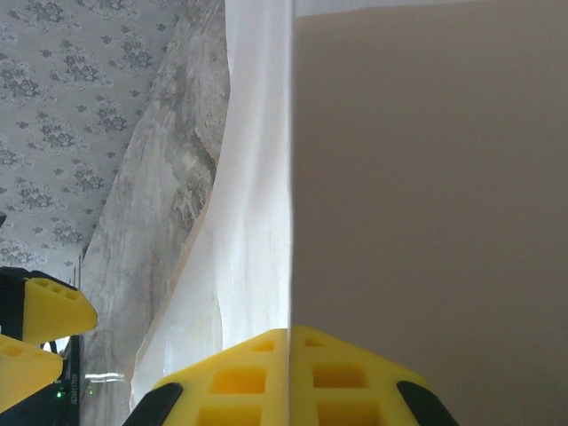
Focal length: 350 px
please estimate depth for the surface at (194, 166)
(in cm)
30.0 cm.

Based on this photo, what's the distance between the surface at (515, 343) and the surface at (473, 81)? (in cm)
9.3 cm.

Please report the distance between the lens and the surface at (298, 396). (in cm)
5.9 cm.

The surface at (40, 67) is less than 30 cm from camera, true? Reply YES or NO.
NO.

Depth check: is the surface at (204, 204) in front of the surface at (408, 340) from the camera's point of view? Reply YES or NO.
NO.

